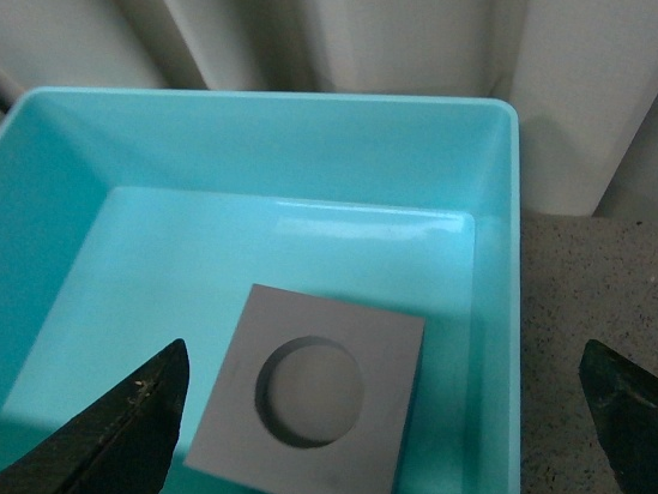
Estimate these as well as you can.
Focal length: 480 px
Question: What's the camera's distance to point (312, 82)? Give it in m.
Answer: 0.319

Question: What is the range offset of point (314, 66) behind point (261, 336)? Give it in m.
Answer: 0.070

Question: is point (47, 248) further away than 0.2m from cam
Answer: Yes

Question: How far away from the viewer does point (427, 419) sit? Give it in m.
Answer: 0.278

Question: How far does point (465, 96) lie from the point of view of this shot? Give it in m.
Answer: 0.301

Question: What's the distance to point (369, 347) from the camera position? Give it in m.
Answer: 0.222

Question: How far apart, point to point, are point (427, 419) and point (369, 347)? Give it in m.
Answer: 0.087

